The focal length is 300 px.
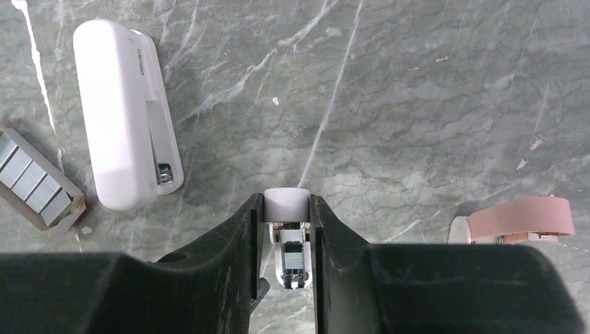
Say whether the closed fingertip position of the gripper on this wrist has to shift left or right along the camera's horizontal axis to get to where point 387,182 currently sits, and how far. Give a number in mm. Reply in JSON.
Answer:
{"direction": "right", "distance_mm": 64}

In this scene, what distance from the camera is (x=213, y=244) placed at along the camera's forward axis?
87 mm

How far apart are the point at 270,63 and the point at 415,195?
0.128 m

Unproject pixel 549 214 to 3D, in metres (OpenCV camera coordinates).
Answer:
(0.108, 0.021, 0.130)

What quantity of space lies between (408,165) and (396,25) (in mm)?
86

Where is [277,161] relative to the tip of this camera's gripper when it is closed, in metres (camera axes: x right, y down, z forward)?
(-0.010, -0.021, 0.055)

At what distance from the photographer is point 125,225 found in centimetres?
22.7

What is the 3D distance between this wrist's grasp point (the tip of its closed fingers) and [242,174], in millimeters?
70

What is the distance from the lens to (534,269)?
0.033 metres

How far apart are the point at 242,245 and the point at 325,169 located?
117mm

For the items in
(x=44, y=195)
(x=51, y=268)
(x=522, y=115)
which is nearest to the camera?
(x=51, y=268)

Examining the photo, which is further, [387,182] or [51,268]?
[387,182]

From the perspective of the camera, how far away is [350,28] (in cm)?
18.0

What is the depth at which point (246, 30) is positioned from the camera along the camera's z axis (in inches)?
7.33

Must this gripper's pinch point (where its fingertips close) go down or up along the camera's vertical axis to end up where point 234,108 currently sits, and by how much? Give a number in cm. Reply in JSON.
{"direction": "up", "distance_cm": 5.6}

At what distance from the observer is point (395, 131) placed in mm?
192

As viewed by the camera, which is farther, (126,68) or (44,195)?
(44,195)

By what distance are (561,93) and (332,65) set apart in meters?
0.138

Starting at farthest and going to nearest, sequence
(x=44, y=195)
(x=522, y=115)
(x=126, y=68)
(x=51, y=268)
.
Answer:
(x=44, y=195) > (x=522, y=115) > (x=126, y=68) > (x=51, y=268)

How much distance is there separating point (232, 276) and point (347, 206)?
5.45 inches

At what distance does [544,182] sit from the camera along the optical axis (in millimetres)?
191

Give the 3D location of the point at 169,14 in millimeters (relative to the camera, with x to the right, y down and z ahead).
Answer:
(-82, -94, 188)

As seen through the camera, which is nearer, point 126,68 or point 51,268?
point 51,268

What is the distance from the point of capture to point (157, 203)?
220mm

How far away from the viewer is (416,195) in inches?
7.90

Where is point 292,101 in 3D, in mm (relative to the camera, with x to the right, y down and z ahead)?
(-5, -41, 194)

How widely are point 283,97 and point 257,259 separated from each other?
108mm
